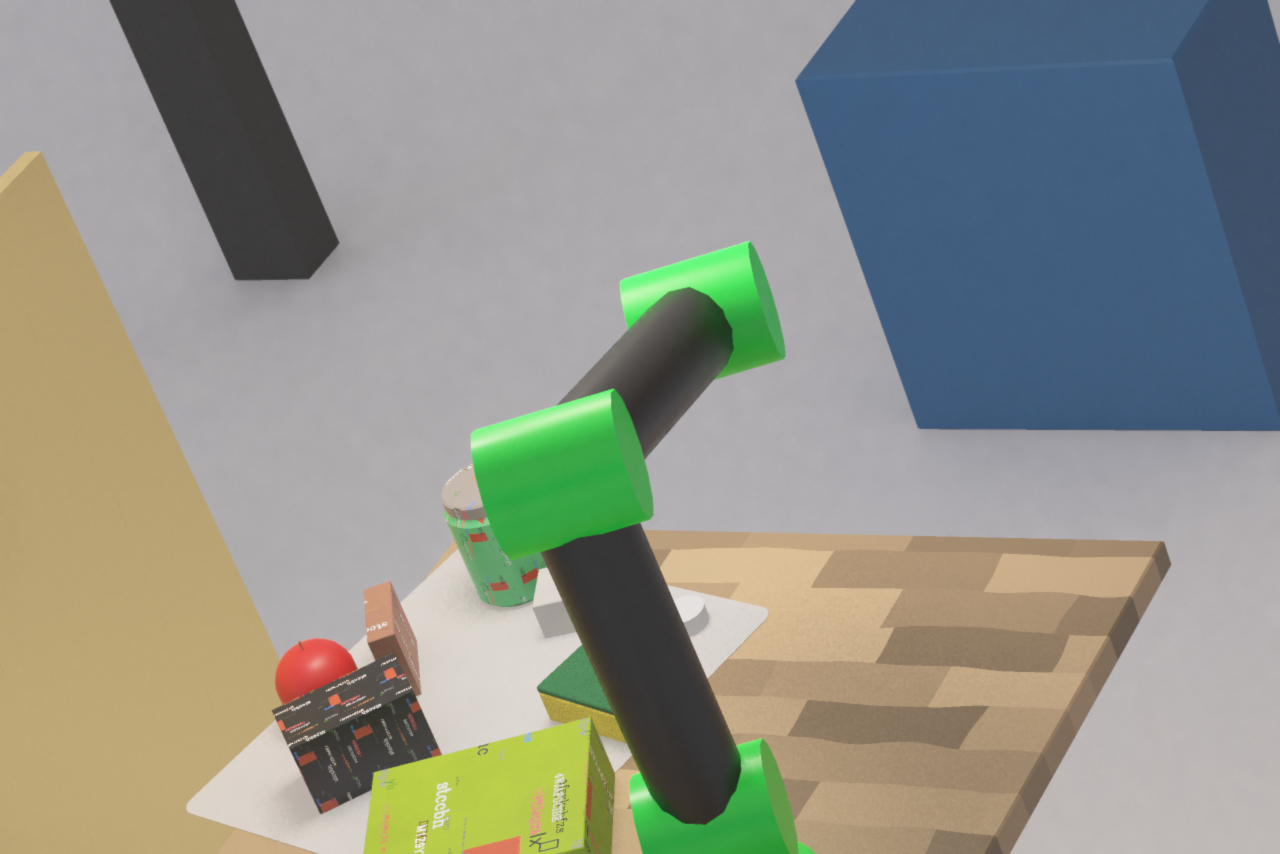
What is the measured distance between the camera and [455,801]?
339.9 cm

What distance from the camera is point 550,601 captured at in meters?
3.66

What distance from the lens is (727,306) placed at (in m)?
3.22

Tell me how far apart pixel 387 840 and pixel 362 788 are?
0.607 feet

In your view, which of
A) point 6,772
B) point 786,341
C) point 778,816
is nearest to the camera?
point 778,816

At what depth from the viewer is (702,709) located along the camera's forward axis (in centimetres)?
309.0

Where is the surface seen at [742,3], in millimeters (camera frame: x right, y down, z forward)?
(159, -658, 6309)

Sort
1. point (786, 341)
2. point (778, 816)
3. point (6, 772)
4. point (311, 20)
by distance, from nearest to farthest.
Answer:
point (778, 816) → point (6, 772) → point (786, 341) → point (311, 20)

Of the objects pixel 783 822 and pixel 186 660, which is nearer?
pixel 783 822

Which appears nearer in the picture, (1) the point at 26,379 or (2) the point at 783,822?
(2) the point at 783,822

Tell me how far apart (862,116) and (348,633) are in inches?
37.67

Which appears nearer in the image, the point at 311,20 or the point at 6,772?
the point at 6,772

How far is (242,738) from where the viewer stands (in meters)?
4.11

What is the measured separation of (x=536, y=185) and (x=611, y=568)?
10.116 ft

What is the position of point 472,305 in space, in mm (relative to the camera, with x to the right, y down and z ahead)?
(-239, -173, 5790)

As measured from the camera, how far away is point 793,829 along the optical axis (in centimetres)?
320.7

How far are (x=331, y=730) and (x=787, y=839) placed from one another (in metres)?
0.54

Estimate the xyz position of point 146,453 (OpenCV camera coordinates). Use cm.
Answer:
(-48.4, 2.6, 397.9)

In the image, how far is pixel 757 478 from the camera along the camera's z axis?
516.5cm

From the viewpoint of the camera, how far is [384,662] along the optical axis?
3.59 m

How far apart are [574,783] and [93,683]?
725 mm

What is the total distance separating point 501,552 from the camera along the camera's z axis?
369.9cm

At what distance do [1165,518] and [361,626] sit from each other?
1.06m
